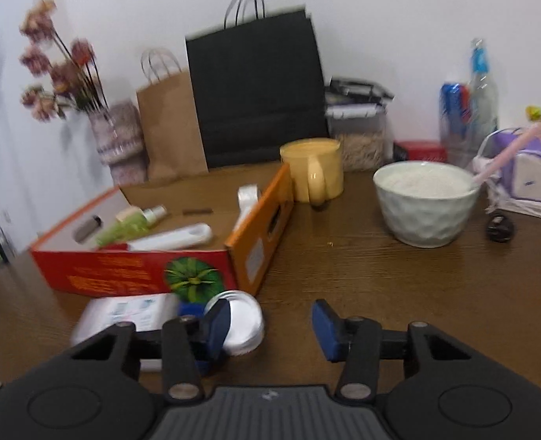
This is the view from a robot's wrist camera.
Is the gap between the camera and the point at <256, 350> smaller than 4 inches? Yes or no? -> no
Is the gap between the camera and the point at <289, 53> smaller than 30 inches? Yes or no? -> yes
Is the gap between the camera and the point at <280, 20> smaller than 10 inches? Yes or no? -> no
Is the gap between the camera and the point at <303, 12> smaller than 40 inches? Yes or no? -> yes
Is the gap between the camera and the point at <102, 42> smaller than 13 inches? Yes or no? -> no
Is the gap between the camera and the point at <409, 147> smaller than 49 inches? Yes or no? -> yes
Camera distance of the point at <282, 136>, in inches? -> 21.2
